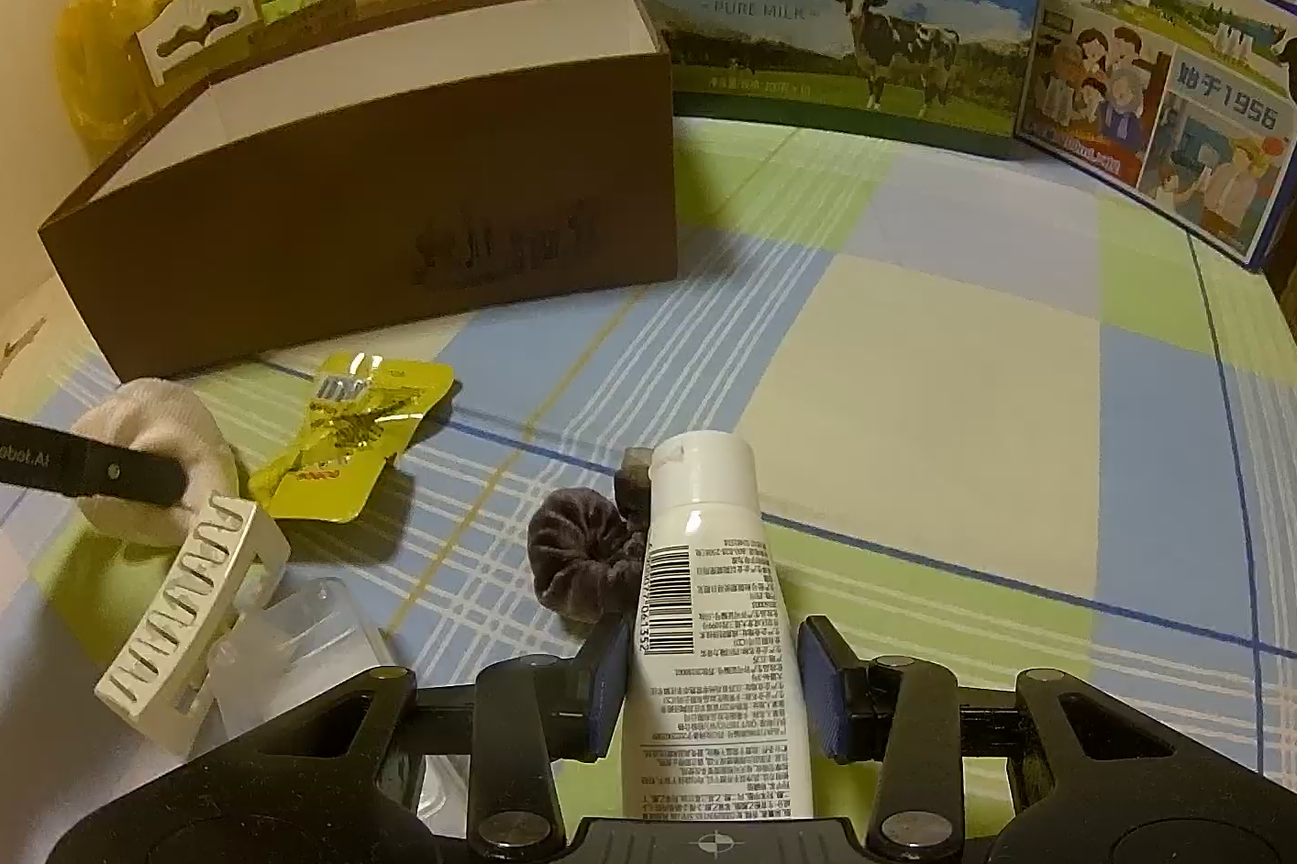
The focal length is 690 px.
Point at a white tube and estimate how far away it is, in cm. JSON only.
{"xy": [714, 707], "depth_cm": 12.2}
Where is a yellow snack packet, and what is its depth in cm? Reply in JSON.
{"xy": [367, 405], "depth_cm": 26.6}
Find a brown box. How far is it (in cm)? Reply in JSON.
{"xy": [459, 152], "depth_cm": 25.5}
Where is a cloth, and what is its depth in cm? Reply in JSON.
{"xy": [153, 414], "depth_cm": 20.2}
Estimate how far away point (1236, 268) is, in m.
0.358
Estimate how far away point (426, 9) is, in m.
0.381
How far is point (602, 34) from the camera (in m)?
0.426
